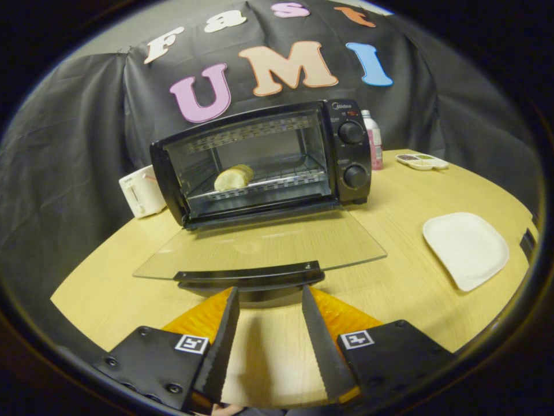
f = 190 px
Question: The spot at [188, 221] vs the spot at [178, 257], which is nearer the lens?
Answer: the spot at [178, 257]

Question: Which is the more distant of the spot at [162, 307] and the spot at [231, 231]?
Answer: the spot at [231, 231]

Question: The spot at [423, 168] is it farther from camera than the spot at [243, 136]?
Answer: yes

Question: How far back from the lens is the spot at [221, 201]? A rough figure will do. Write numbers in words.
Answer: three hundred forty-two millimetres

